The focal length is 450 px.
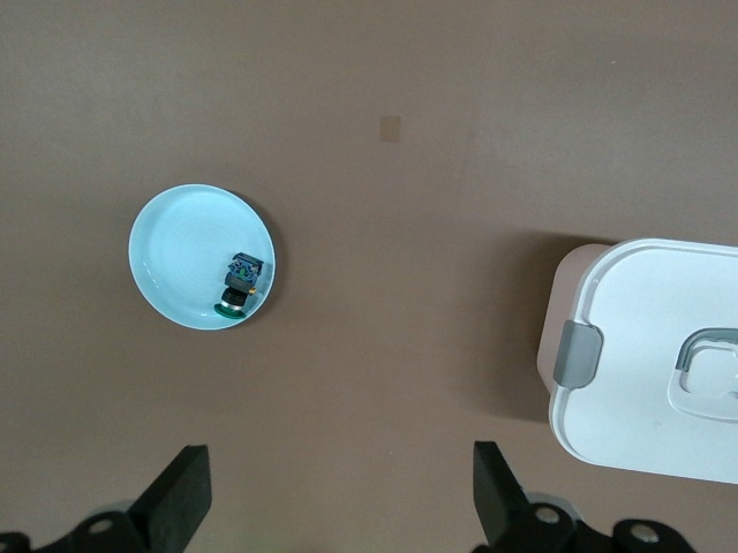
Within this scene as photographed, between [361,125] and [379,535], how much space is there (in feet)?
1.895

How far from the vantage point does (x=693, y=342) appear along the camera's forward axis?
1.372 feet

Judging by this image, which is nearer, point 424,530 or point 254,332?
point 254,332

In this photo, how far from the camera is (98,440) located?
63.7 centimetres

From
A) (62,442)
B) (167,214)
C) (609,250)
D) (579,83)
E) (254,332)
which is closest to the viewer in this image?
(609,250)

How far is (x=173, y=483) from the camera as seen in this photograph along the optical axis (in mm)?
124

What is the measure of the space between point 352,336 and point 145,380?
294mm

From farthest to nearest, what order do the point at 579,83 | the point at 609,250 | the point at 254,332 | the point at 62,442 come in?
the point at 62,442 > the point at 254,332 > the point at 579,83 > the point at 609,250

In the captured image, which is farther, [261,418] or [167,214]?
[261,418]

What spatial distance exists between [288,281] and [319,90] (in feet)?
0.766

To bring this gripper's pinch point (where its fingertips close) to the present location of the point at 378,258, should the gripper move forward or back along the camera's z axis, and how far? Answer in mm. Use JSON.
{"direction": "forward", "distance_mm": 398}

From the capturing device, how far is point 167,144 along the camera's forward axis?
21.11 inches

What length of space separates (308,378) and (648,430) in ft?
1.299

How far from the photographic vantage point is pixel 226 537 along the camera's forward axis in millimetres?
668

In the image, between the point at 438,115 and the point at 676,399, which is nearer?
the point at 676,399

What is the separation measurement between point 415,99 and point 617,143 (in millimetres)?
243

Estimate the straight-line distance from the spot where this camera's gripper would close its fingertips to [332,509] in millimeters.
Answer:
560

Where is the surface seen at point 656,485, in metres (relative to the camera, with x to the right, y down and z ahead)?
(0.402, 0.289, 0.627)

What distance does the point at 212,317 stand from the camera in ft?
1.880

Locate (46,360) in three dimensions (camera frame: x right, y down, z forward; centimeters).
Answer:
(-44.8, 10.8, 60.8)

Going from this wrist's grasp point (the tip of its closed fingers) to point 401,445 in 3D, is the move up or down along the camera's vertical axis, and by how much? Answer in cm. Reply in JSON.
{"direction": "down", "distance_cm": 16.7}

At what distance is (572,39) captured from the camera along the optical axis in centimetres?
49.7

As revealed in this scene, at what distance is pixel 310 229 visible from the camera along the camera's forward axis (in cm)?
55.6

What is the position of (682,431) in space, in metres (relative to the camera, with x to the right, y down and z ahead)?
(0.307, 0.149, 0.439)

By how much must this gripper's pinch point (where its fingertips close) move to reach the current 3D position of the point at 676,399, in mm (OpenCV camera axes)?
(305, 52, 266)

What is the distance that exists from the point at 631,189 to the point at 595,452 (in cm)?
30.7

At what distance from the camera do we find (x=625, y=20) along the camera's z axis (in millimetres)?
491
